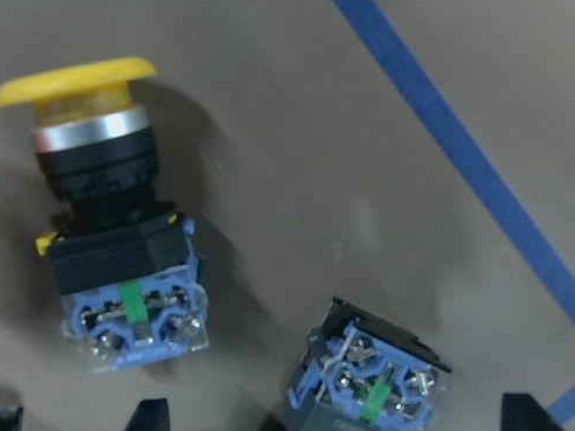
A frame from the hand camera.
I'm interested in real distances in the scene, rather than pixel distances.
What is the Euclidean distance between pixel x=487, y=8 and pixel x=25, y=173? 14.9 centimetres.
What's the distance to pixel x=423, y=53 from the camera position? 16.7 centimetres.
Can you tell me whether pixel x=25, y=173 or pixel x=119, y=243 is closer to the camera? Pixel x=119, y=243.
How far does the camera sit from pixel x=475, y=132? 17.3 centimetres.
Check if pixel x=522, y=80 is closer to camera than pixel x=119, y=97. No.
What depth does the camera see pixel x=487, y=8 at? 16.7 centimetres.
